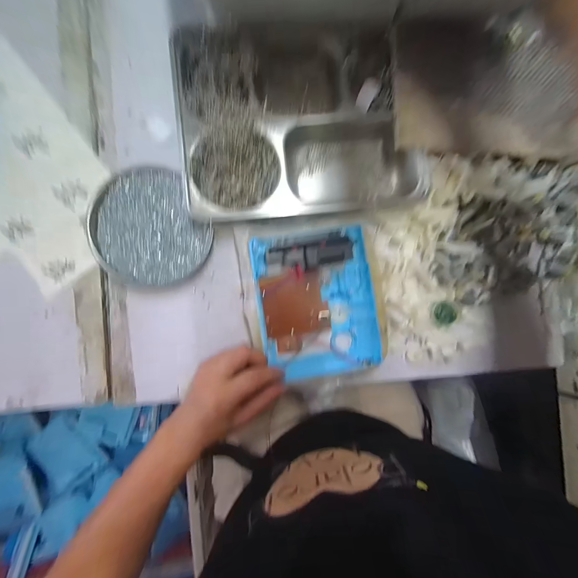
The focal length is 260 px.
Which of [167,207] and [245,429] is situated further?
[245,429]

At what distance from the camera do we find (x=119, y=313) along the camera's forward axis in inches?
12.65

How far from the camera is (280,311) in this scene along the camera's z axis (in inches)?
11.82

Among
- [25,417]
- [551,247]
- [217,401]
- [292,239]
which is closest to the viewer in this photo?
[217,401]

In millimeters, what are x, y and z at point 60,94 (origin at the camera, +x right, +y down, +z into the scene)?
(-270, -229, 310)

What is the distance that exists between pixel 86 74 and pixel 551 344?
69.5cm

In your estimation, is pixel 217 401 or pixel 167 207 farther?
pixel 167 207

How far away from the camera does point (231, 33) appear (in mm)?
289

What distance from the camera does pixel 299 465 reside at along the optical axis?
255 mm

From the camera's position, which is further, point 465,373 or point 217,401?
point 465,373

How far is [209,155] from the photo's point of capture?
29.1 cm

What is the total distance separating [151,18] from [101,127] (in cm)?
15.0

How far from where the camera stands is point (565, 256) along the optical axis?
0.35 meters

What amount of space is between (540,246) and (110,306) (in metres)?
0.57

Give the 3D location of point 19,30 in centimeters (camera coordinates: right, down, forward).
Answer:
(-31.1, -29.9, 30.4)

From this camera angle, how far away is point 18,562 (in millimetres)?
625

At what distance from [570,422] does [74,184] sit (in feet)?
2.44

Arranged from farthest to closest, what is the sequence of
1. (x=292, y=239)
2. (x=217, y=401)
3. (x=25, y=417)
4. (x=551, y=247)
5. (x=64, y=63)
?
(x=25, y=417), (x=551, y=247), (x=64, y=63), (x=292, y=239), (x=217, y=401)

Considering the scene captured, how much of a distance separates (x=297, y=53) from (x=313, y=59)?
22 millimetres

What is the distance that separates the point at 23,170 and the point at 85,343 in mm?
212

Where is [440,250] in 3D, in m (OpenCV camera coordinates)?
(0.199, -0.050, 0.347)

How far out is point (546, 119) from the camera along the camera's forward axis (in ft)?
1.04

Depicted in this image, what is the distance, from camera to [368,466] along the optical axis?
0.22 m
